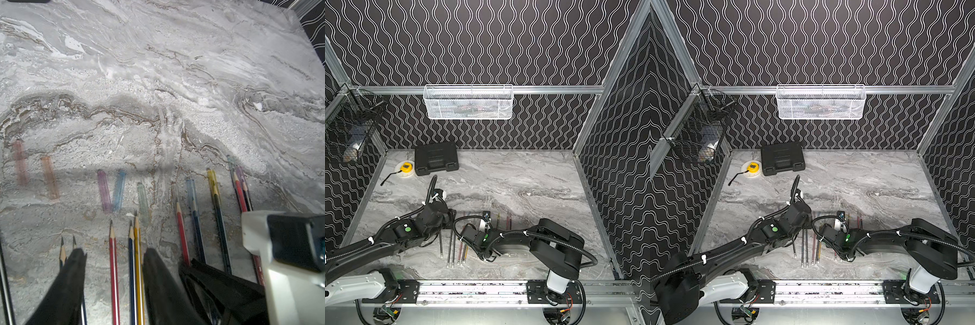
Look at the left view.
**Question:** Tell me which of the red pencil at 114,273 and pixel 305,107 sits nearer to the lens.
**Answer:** Should be the red pencil at 114,273.

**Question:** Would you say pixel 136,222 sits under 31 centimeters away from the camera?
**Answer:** yes

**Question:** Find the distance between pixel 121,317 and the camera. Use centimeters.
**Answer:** Somewhere near 20.2 centimeters.

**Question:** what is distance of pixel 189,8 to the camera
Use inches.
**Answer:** Pixel 189,8 sits about 16.6 inches away.

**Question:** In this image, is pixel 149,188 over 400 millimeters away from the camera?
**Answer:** no

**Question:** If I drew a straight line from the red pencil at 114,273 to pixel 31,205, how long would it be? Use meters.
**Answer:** 0.109 meters

